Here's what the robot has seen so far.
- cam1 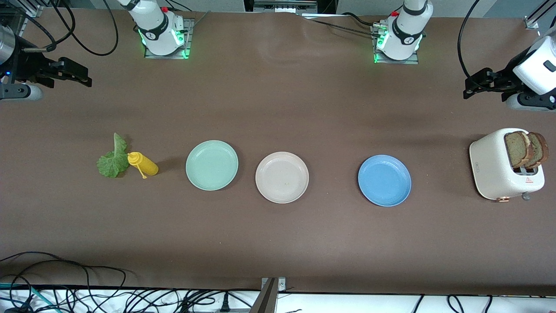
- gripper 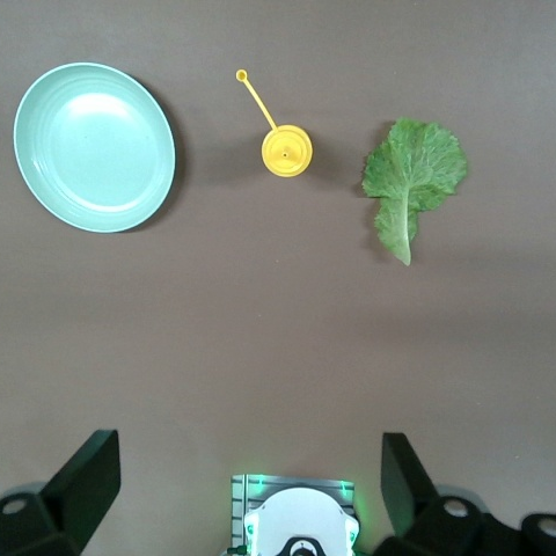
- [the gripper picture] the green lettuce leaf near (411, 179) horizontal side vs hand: right
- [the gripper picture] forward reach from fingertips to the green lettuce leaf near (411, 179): 39 cm
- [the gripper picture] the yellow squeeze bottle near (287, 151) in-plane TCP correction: right: 2 cm; up: 15 cm
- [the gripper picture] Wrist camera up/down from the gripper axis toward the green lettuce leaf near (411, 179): up
